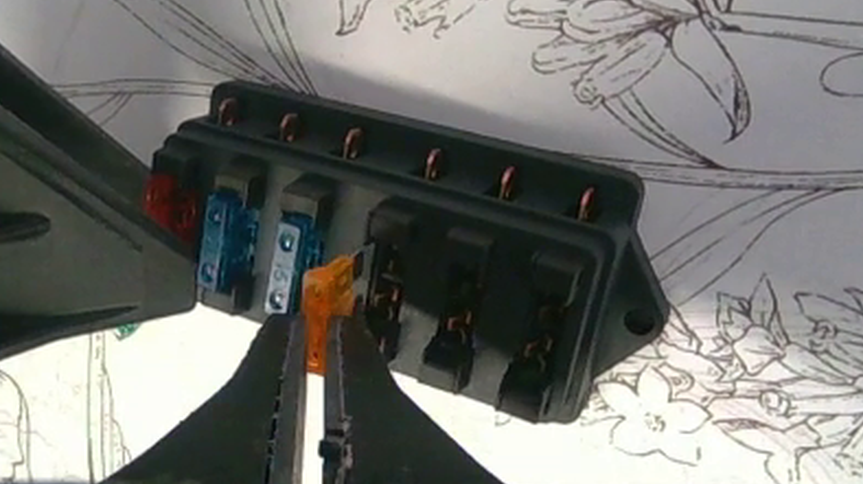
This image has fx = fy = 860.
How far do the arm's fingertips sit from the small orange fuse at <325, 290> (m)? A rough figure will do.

0.01

